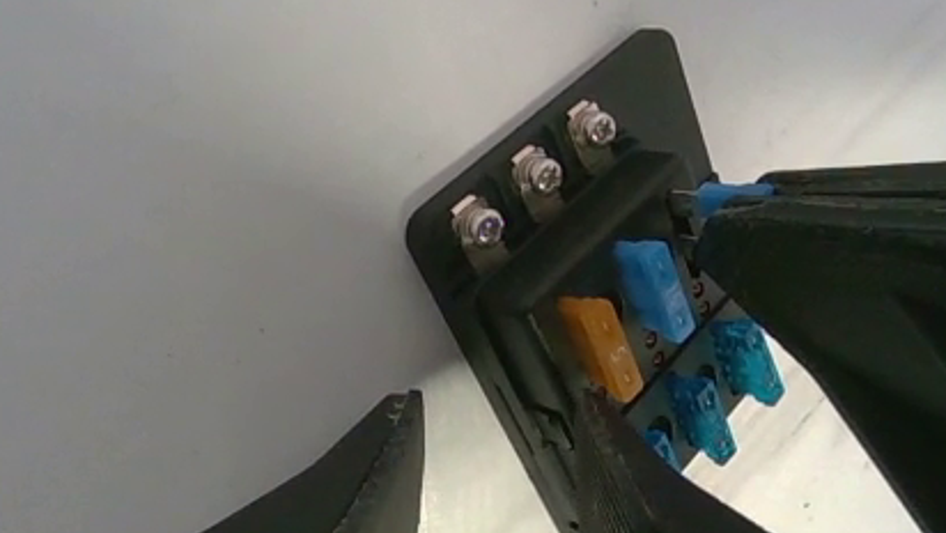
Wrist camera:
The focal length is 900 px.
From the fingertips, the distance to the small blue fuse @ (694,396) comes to 0.044 m.
